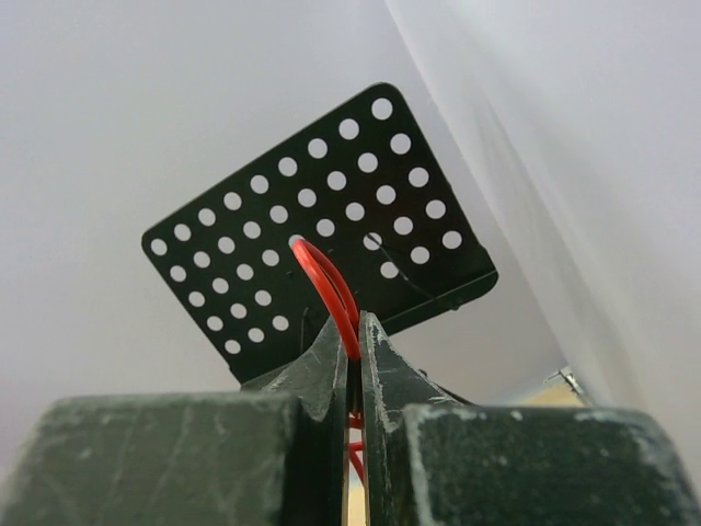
The surface at (133, 22) — depth? The photo places the surface at (133, 22) at a depth of 0.674 m.
whether the surface at (329, 30) is farther from the viewer than the surface at (181, 357) no
Please identify which of the surface at (52, 47) and the surface at (540, 178) is nearest the camera. Of the surface at (52, 47) and the surface at (540, 178), nearest the camera position is the surface at (540, 178).
is the surface at (47, 231) further away than 1.1 m from cam no
